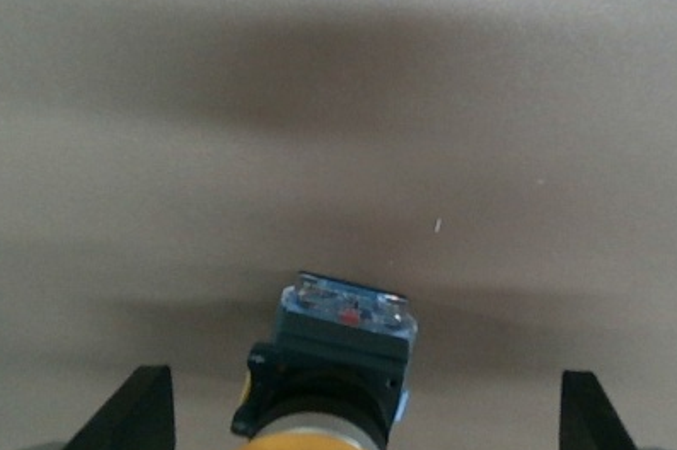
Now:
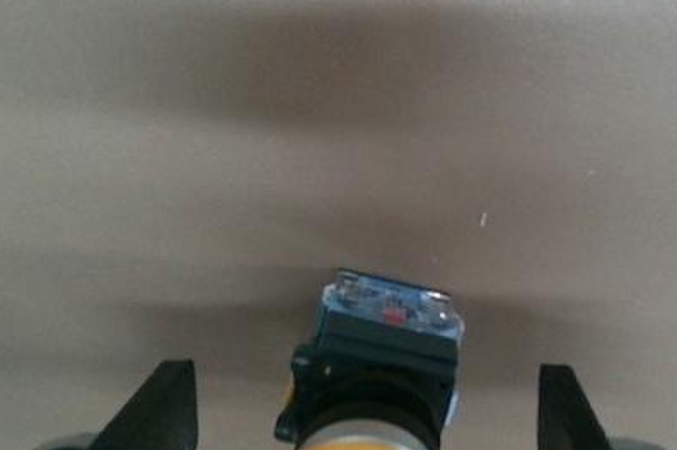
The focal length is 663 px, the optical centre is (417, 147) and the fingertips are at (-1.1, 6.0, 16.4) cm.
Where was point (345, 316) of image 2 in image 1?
[302, 316]
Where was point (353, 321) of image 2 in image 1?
[310, 321]
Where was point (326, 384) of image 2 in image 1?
[281, 380]
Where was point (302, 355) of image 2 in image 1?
[259, 353]
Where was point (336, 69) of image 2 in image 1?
[299, 78]
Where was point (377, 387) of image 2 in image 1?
[329, 383]
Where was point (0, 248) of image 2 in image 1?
out of view
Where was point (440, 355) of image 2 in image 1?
[392, 354]
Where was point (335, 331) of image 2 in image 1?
[291, 331]
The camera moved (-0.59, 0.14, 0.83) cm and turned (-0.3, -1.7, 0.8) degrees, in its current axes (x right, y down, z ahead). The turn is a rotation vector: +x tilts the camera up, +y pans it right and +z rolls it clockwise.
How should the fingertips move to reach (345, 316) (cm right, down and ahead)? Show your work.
In image 1: (302, 316)
Lens distortion: small
Corrected for the turn = (302, 316) rotated by (0.3, 1.7, -0.8) degrees = (325, 313)
Shift in x = 325 − 345 = -20 px
Pixels from centre = 325 − 417 = -92 px
Depth = (focal length × move right − pixels from centre × move ahead) / shift = (663 × (-0.59) − (-92) × 0.83) / (-20) = (-391.17 − (-76.36)) / (-20) = -314.81 / (-20) = 15.7 cm
Right of the camera = (x − centre x) × depth / focal length = (345 − 417) × 15.7 / 663 = -1.7 cm
Down from the camera = (y − centre y) × depth / focal length = (316 − 147) × 15.7 / 663 = 4.0 cm
From the fingertips = (right, down, depth) − fingertips = (-1.7, 4.0, 15.7) − (-1.1, 6.0, 16.4) = (-0.6, -2.0, -0.7) cm
Would closing now pinch that exact spot? no
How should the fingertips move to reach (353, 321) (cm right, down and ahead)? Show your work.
In image 1: (310, 321)
Lens distortion: small
Corrected for the turn = (310, 321) rotated by (0.3, 1.7, -0.8) degrees = (333, 318)
Shift in x = 333 − 353 = -20 px
Pixels from centre = 333 − 417 = -84 px
Depth = (focal length × move right − pixels from centre × move ahead) / shift = (663 × (-0.59) − (-84) × 0.83) / (-20) = (-391.17 − (-69.72)) / (-20) = -321.45 / (-20) = 16.1 cm
Right of the camera = (x − centre x) × depth / focal length = (353 − 417) × 16.1 / 663 = -1.6 cm
Down from the camera = (y − centre y) × depth / focal length = (321 − 147) × 16.1 / 663 = 4.2 cm
From the fingertips = (right, down, depth) − fingertips = (-1.6, 4.2, 16.1) − (-1.1, 6.0, 16.4) = (-0.5, -1.8, -0.3) cm
Would closing now pinch that exact spot? maybe
